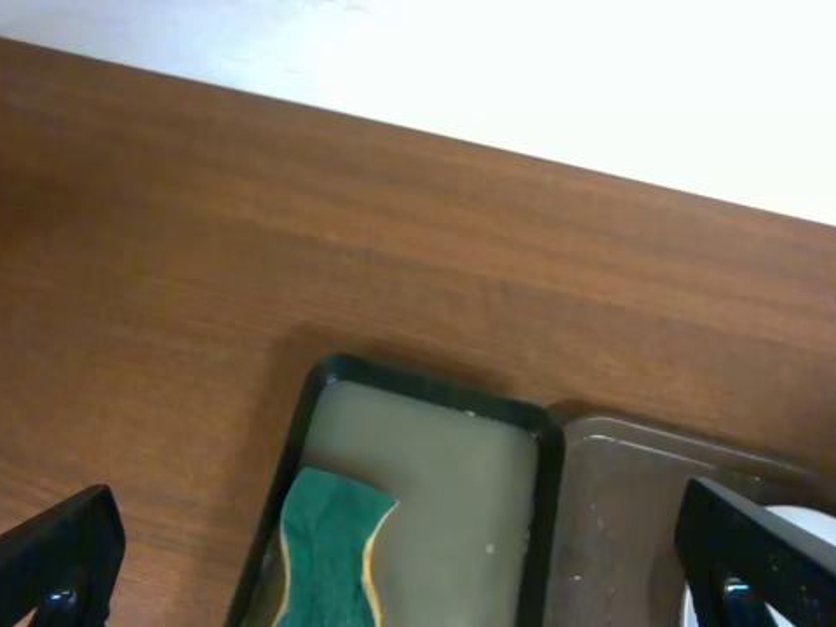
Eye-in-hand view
Along the hand's own axes, what displacement gets it to the sponge at (x=324, y=549)? Left by 5.0 centimetres; down by 22.1 centimetres; forward by 18.7 centimetres.
